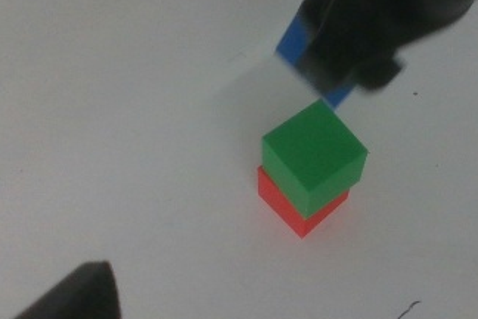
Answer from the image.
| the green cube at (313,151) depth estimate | 41.5 cm. |
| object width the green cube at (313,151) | 6.0 cm. |
